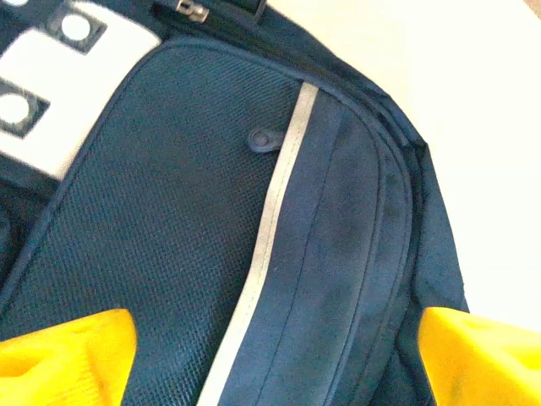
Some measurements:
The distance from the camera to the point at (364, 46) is 31.9 cm.
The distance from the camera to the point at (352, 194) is 18.4 cm.
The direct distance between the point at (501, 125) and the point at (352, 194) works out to 25.2 cm.
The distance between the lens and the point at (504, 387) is 6.1 cm.
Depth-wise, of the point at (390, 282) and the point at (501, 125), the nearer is the point at (390, 282).
